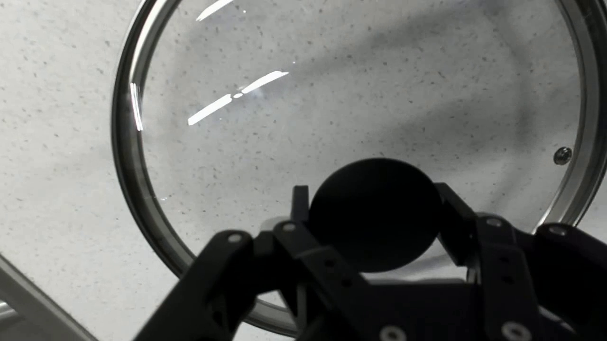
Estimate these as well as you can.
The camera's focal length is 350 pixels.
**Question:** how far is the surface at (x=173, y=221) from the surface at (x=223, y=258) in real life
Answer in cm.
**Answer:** 21.4 cm.

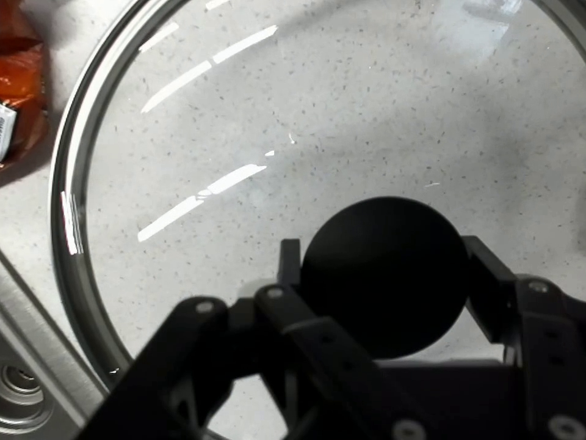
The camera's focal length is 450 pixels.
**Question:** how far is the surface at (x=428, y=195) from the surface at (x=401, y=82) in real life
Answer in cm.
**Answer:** 8.6 cm.

